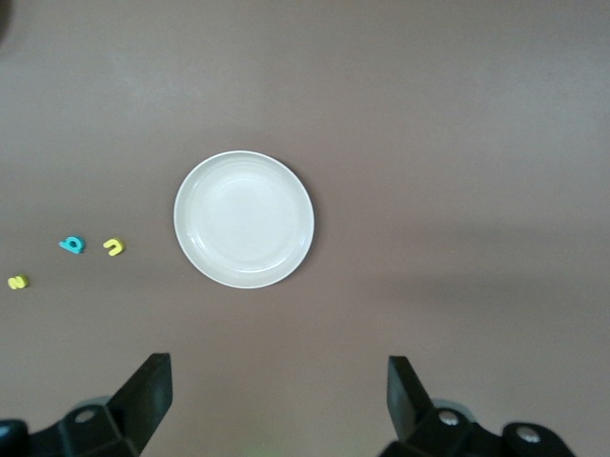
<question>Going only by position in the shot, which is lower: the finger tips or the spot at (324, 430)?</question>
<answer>The spot at (324, 430)</answer>
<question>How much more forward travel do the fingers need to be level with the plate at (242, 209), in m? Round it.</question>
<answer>0.38 m</answer>
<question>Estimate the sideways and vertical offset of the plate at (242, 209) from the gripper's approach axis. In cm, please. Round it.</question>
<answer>Left by 8 cm, up by 5 cm</answer>
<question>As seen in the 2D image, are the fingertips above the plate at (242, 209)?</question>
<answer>No</answer>
